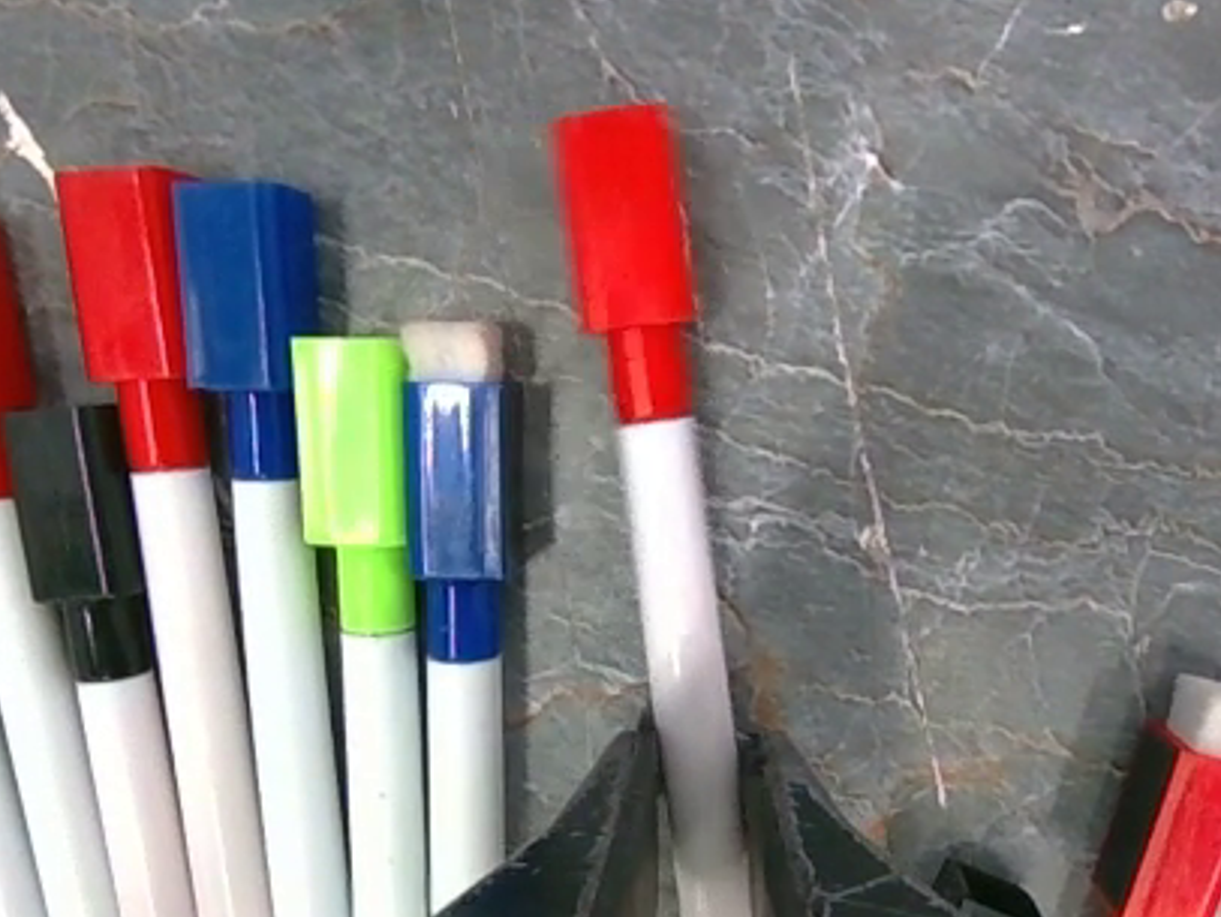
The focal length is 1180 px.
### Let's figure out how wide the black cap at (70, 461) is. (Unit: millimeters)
13 millimeters or so.

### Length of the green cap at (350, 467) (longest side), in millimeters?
Around 34 millimeters, longest side.

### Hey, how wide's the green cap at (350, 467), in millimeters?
It measures about 11 millimeters.

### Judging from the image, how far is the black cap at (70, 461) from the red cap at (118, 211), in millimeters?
Approximately 29 millimeters.

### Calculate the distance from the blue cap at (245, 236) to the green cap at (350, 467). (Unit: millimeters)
27 millimeters

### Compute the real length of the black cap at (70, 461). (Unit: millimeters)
Somewhere around 33 millimeters.

